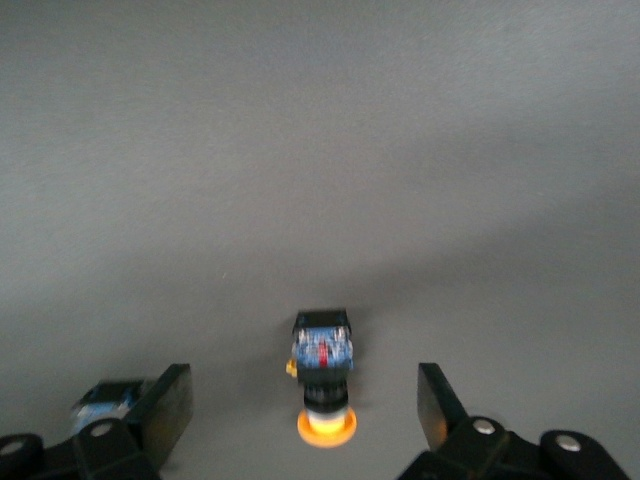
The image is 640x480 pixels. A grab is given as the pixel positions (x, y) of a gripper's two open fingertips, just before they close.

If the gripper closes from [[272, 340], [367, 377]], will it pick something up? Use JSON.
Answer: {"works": true}

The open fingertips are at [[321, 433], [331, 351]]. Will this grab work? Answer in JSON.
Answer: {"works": false, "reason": "finger_hits_object"}

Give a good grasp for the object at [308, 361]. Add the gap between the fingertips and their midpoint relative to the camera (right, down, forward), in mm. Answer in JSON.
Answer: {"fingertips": [[282, 371], [367, 366]], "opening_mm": 56, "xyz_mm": [2, 84, 254]}

